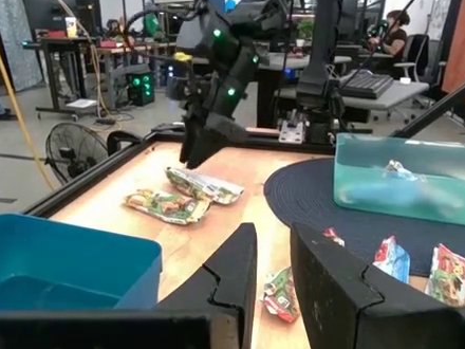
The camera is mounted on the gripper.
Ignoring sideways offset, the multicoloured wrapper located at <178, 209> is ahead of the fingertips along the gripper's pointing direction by 13 in.
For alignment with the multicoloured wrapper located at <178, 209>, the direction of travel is left.
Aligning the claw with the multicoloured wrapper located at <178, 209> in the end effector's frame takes 4 in left and 6 in down.
